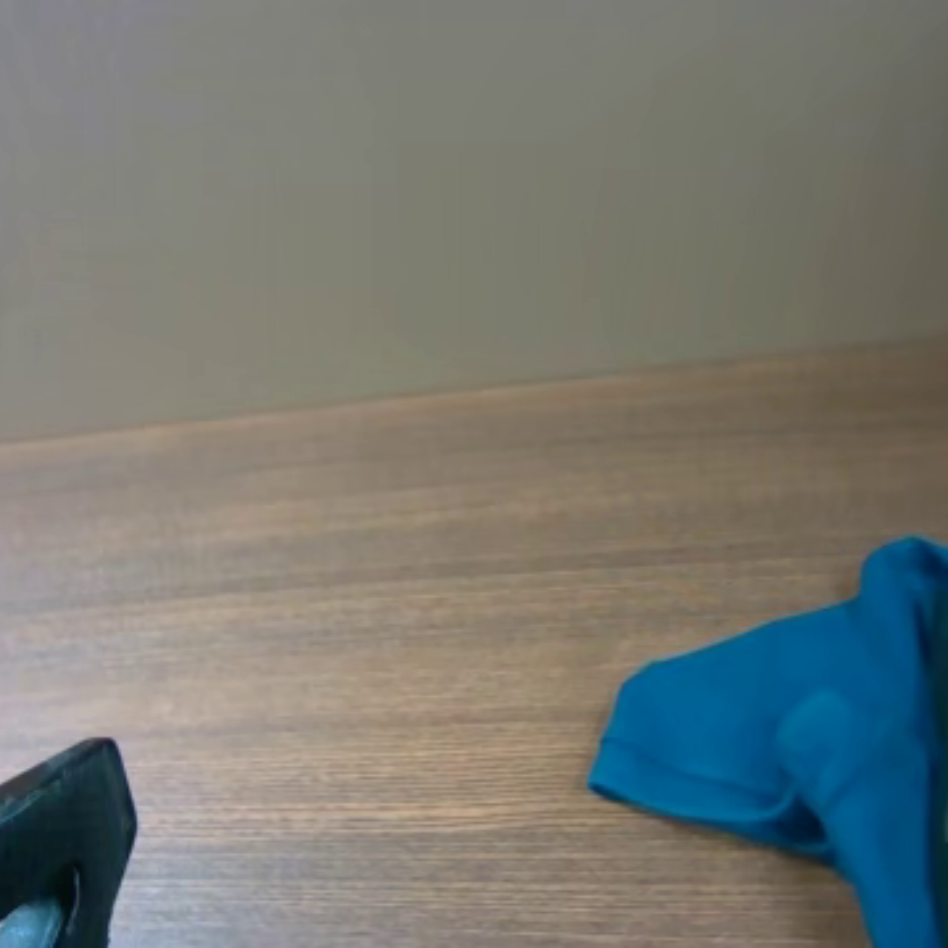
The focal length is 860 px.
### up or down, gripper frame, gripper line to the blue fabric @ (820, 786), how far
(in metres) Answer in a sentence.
In the wrist camera image, the vertical offset of the blue fabric @ (820, 786) from the gripper's pointing line is 0.124 metres down.

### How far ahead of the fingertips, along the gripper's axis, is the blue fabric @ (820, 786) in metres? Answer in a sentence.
The forward distance from the fingertips along the tool axis to the blue fabric @ (820, 786) is 0.125 metres.

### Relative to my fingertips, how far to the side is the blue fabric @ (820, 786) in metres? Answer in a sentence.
Taken left-right from the claw, the blue fabric @ (820, 786) is located 0.079 metres to the right.

